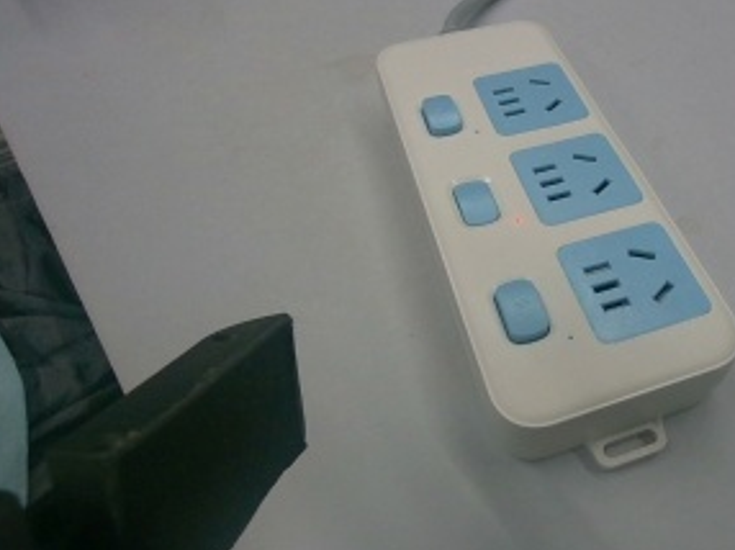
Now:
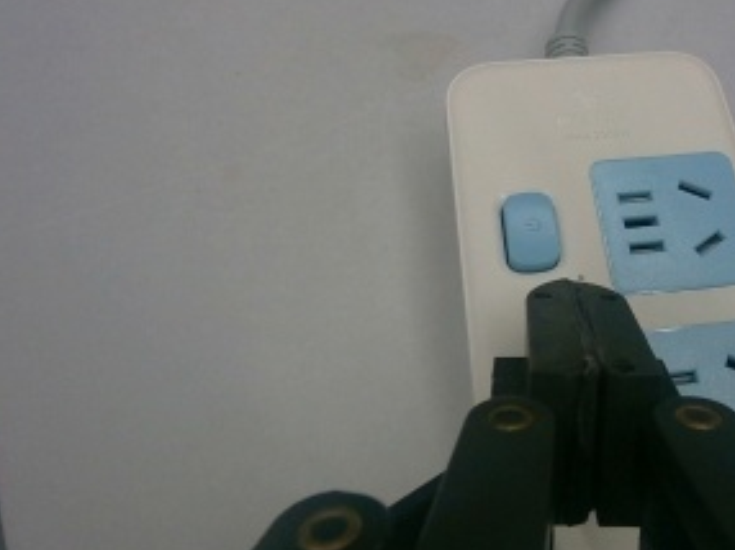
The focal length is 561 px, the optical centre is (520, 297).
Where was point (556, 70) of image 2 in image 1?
[444, 39]
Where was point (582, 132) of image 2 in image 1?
[465, 66]
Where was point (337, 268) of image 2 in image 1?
[320, 189]
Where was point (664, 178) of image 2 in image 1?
[520, 79]
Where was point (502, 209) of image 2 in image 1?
[421, 106]
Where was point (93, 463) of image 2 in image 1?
[165, 323]
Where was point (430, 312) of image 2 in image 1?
[388, 202]
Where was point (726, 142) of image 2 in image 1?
[555, 57]
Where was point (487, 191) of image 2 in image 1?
[410, 99]
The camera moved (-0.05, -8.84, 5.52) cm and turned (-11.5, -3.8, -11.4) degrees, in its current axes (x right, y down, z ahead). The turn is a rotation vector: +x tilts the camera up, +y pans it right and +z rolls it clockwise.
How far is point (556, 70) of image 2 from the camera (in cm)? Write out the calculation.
In image 1: (444, 39)
Lens distortion: small
Without the rotation = (444, 39) rotated by (11.5, 3.8, 11.4) degrees = (545, -119)
Parallax in y = -119 - 70 = -189 px
Pixels from centre = -119 - 297 = -416 px
Depth = (focal length · move down - pixels from centre · move ahead) / parallax = (561 · (-8.84) - (-416) · 5.52) / (-189) = (-4959.24 - (-2296.32)) / (-189) = -2662.92 / (-189) = 14.1 cm
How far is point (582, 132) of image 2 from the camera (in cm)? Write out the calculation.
In image 1: (465, 66)
Lens distortion: small
Without the rotation = (465, 66) rotated by (11.5, 3.8, 11.4) degrees = (562, -82)
Parallax in y = -82 - 132 = -214 px
Pixels from centre = -82 - 297 = -379 px
Depth = (focal length · move down - pixels from centre · move ahead) / parallax = (561 · (-8.84) - (-379) · 5.52) / (-214) = (-4959.24 - (-2092.08)) / (-214) = -2867.16 / (-214) = 13.4 cm
